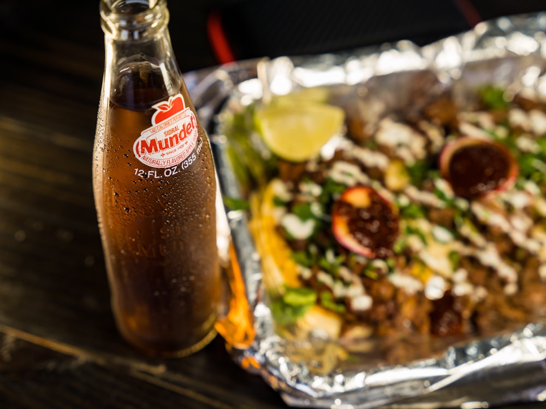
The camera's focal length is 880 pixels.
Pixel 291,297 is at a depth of 18.8 in.
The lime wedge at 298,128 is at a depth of 21.4 in.
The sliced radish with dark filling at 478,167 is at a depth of 21.4 in.
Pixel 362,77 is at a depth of 22.3 in.
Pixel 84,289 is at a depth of 19.3 in.
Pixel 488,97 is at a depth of 23.3 in.
